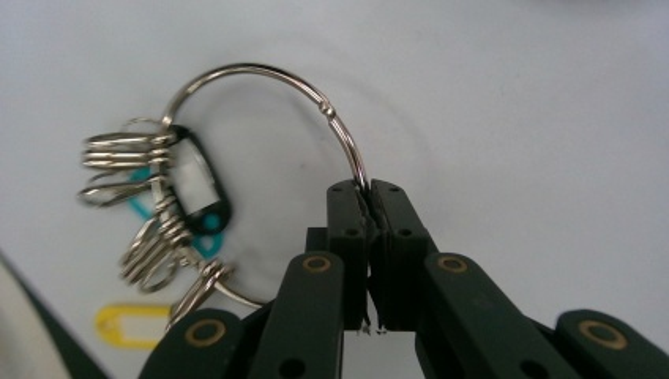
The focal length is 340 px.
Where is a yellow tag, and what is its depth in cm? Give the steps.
Location: (131, 324)
Endpoints: (131, 348), (133, 305)
Size in the image = √((133 − 131)² + (348 − 305)²) = 43 px
Real size ≈ 2.0 cm
Depth = focal length × real size / size in the image = 340 × 2.0 / 43 = 15.8 cm
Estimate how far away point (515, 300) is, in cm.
13.7
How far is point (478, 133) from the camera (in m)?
0.127
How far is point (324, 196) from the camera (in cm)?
13.8
